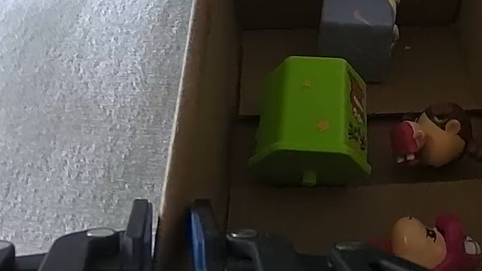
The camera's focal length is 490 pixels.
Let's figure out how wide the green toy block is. 0.046 metres
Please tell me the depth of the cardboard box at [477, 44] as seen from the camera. 0.210 metres
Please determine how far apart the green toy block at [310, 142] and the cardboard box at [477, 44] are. 0.114 metres
